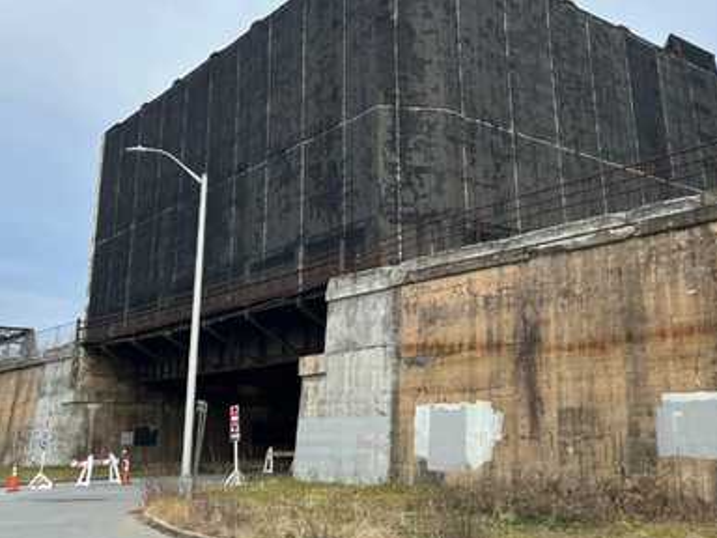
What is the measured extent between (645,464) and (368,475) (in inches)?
331

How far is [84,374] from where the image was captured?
43785 mm

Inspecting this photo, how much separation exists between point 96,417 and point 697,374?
34645 mm

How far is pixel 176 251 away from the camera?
1664 inches

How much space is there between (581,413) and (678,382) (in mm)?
2383

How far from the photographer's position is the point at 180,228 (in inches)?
1680

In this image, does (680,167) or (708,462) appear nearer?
(708,462)

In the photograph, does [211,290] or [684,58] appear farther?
[684,58]

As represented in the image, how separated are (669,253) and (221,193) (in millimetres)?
25764

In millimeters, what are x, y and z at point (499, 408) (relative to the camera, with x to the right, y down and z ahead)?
(3380, 3324, 19308)

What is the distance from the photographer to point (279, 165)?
34.7m

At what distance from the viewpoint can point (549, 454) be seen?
17801 mm

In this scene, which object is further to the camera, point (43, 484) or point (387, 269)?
point (43, 484)

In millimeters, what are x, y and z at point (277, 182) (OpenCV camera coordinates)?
(-3501, -3760, 34619)

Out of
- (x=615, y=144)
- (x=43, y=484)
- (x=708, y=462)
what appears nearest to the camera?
(x=708, y=462)

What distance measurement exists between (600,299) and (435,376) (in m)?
5.35

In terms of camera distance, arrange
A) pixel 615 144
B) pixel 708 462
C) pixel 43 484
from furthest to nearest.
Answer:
pixel 615 144
pixel 43 484
pixel 708 462

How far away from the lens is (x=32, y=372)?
48.1m

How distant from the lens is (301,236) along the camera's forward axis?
106 ft

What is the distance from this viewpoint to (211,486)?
2504 cm

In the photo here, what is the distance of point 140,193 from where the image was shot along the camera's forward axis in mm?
47100

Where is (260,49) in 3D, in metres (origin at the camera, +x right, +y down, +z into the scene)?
(-4.69, -10.52, 38.25)

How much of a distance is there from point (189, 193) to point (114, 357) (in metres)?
10.3
